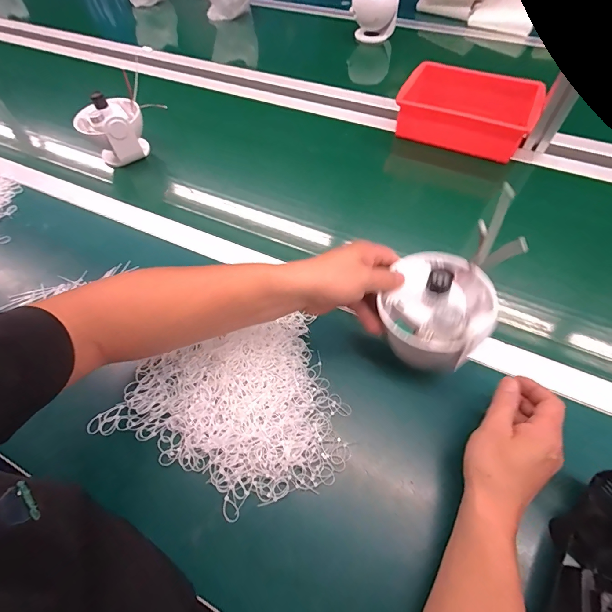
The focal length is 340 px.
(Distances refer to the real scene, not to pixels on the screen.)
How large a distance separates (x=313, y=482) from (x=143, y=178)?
0.675m

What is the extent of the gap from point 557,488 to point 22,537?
480 millimetres

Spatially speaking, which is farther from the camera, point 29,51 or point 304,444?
point 29,51

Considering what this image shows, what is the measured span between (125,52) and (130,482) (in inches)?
43.41

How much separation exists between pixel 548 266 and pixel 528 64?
0.731 meters

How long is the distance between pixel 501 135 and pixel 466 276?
0.379m

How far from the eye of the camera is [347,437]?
1.253 ft

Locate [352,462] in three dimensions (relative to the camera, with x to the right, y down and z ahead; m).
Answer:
(0.051, 0.172, 0.369)

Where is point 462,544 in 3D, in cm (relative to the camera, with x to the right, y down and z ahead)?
(13.3, 20.3, 28.6)

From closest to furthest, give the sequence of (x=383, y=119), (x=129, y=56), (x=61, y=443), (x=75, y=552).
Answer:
(x=75, y=552) → (x=61, y=443) → (x=383, y=119) → (x=129, y=56)

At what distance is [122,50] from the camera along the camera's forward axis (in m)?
0.927

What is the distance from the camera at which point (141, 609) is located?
0.840ft

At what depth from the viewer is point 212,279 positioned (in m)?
0.330

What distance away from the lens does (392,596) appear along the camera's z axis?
0.300 m

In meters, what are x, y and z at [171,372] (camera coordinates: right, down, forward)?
(-0.165, 0.082, 0.413)

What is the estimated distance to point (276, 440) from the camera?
0.363 metres

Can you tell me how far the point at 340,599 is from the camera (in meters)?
0.307

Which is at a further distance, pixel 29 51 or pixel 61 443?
pixel 29 51

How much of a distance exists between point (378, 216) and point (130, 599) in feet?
2.354

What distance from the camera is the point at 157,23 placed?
115.2cm

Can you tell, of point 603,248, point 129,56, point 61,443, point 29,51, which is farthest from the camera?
point 29,51

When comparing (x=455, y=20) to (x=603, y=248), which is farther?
(x=455, y=20)

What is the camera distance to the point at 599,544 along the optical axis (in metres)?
0.290
